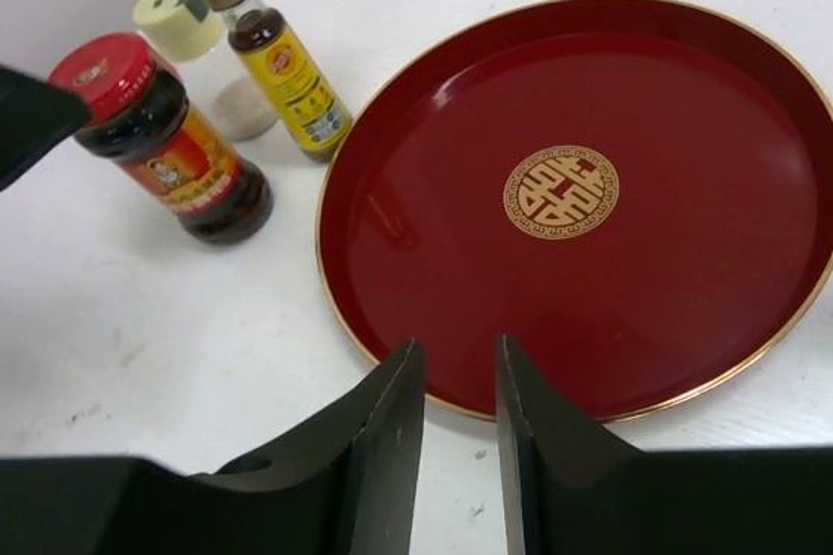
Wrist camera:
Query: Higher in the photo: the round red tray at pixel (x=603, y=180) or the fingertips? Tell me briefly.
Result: The round red tray at pixel (x=603, y=180) is higher in the photo.
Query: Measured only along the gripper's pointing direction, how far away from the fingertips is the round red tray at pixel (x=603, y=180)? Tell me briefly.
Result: I'd say 18.9 cm.
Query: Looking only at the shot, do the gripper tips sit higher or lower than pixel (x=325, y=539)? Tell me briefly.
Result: The gripper tips are higher in the shot.
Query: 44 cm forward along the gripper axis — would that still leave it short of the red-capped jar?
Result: nope
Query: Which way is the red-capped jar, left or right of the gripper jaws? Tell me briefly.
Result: Should be left.
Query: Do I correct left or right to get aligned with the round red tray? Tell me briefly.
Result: Pretty sure it's right.
